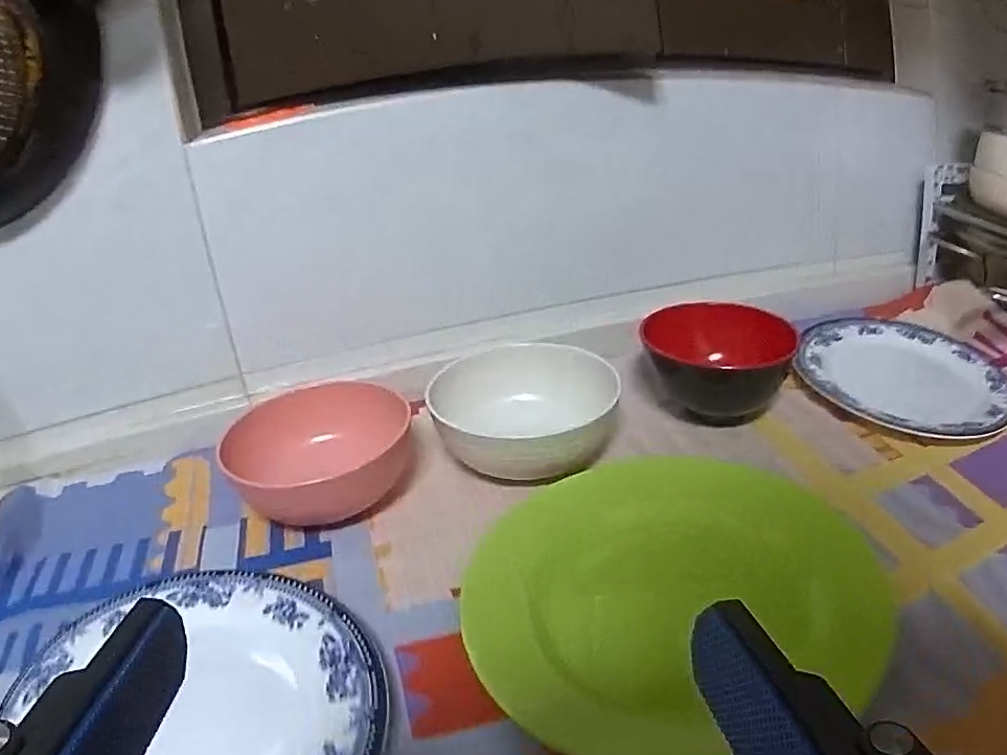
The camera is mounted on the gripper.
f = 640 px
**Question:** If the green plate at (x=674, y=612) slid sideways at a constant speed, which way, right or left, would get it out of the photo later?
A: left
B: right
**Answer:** A

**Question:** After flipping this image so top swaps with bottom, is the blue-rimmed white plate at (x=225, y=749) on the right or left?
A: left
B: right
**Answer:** A

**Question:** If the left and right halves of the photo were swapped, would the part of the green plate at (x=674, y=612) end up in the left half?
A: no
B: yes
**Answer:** B

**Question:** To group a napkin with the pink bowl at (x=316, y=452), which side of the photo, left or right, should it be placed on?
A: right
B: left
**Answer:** B

